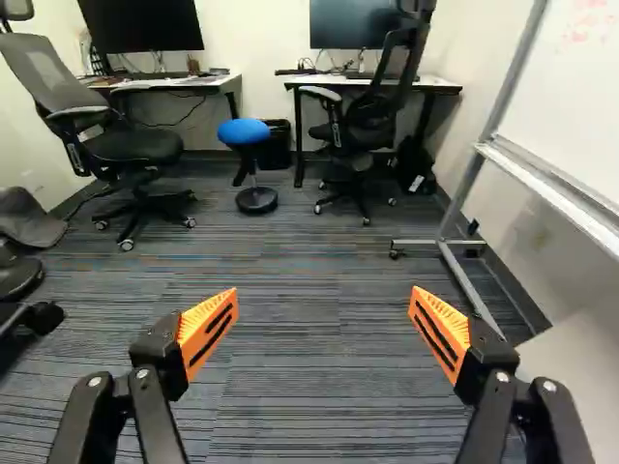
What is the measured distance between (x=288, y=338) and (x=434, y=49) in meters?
2.427

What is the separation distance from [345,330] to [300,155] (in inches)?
66.08

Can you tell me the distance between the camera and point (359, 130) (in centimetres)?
135.4

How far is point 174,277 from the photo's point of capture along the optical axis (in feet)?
4.179

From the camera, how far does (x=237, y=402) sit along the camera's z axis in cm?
84.0

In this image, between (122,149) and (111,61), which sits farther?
(111,61)

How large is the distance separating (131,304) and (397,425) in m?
1.306

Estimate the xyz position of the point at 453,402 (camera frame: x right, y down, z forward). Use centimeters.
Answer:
(50.3, 59.0, 83.7)

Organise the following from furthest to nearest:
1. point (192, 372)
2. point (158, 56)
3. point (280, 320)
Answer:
point (158, 56), point (280, 320), point (192, 372)

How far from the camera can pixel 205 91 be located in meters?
1.572

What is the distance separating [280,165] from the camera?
2.311 metres

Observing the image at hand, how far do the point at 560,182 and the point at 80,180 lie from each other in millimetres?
2952

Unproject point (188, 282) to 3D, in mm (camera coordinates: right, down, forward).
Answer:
(-702, 215, 1249)

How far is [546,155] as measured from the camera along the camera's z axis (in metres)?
0.709

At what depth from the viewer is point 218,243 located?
1.494 m

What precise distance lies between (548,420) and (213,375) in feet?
3.495

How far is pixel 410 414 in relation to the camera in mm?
812

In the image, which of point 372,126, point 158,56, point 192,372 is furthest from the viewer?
point 158,56

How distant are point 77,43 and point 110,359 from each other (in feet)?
7.694

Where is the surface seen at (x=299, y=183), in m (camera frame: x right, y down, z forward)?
(-0.161, -0.539, 2.062)

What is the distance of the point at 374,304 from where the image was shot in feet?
3.768

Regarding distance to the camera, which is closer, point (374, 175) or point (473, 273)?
point (473, 273)

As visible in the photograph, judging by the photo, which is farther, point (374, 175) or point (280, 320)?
point (374, 175)
